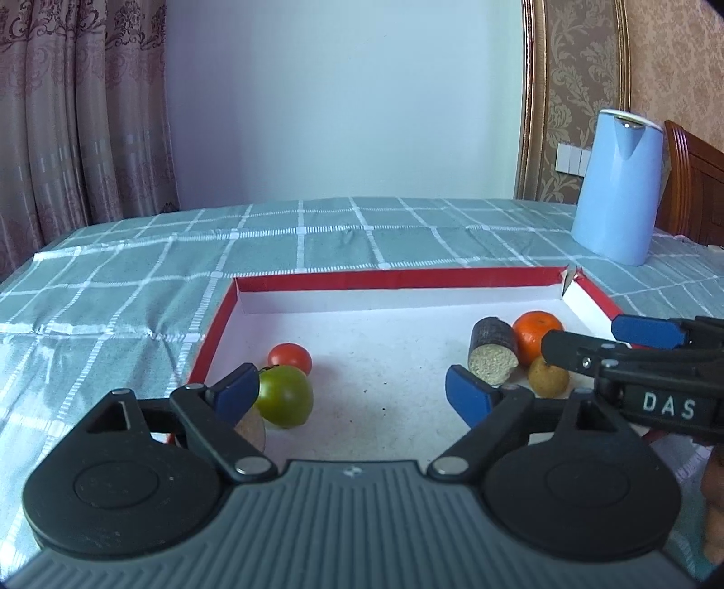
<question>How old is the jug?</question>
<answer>Can't tell from the photo</answer>
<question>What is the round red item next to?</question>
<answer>A round green item</answer>
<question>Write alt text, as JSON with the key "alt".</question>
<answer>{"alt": "A gripper in front of a shallow tray of small items on a checked cloth"}</answer>
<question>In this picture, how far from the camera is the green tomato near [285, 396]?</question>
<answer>I'd say 16.7 cm.</answer>
